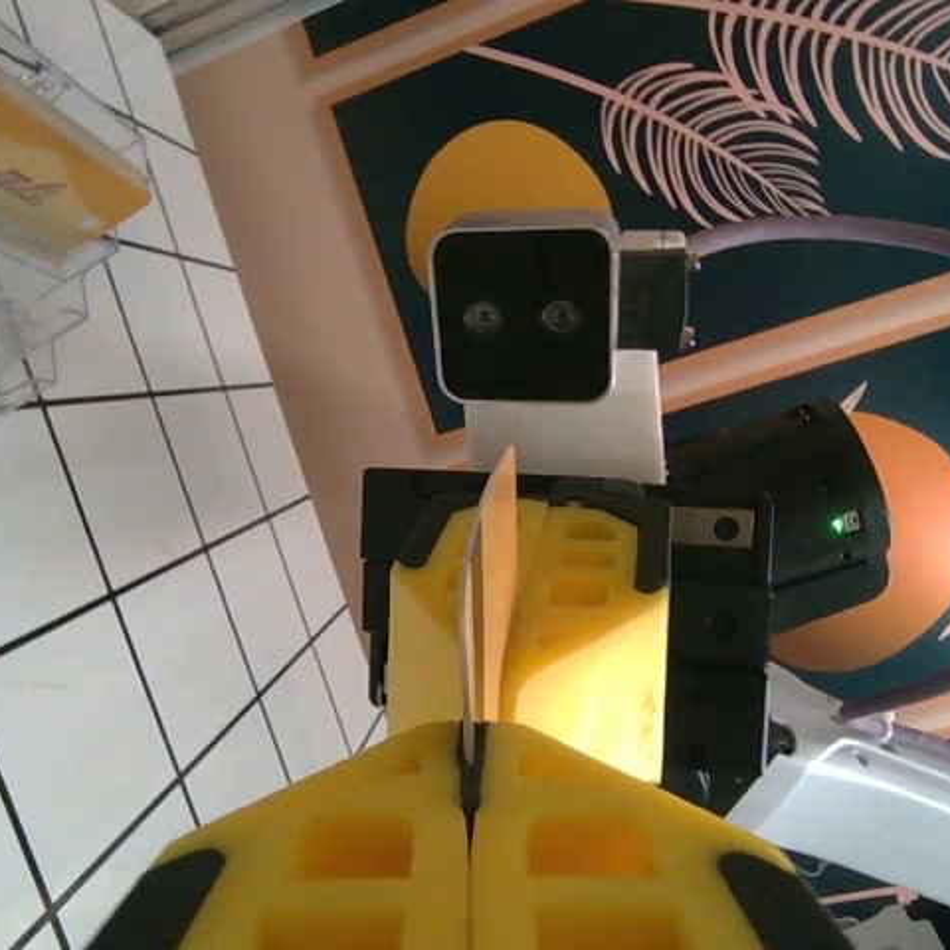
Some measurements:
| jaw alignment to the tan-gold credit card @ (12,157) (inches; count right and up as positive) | (-6.4, 2.1) |
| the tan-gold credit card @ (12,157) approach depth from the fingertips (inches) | 9.0 |
